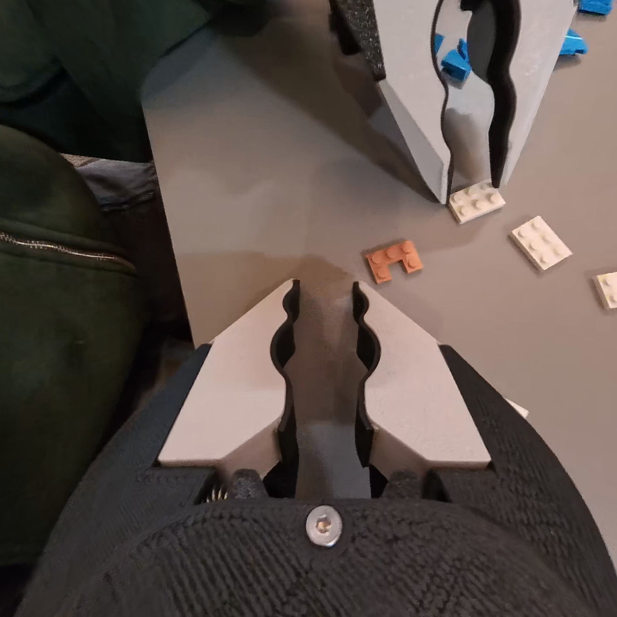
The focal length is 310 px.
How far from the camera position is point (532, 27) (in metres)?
0.108

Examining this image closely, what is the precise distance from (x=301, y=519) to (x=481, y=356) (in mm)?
120

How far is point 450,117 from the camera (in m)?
0.170

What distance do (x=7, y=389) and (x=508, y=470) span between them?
0.744ft

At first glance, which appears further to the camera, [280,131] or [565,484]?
[280,131]

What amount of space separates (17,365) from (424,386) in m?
0.212

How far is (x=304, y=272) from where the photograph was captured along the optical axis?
0.163 metres

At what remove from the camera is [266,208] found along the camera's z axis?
6.90 inches

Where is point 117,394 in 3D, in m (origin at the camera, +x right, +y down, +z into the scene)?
(-0.132, 0.060, 0.223)

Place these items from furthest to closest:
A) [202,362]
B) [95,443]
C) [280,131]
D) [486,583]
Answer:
[95,443], [280,131], [202,362], [486,583]

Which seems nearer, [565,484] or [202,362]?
[565,484]

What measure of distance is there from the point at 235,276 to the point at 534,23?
0.523ft

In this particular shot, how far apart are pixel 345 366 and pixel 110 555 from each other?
0.357 ft

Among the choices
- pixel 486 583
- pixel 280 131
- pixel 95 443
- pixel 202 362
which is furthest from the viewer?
pixel 95 443

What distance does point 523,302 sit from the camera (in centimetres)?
14.1

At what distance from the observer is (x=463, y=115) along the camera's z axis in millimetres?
169

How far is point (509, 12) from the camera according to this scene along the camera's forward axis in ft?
0.358

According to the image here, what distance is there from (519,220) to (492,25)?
0.272 ft

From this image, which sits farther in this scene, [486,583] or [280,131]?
[280,131]

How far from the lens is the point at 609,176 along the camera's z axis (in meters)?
0.147

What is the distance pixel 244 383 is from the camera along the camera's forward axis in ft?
0.272

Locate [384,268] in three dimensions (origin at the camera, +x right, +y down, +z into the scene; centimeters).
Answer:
(3.9, -2.0, 15.3)

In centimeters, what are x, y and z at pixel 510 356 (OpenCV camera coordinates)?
(9.3, 2.2, 13.6)
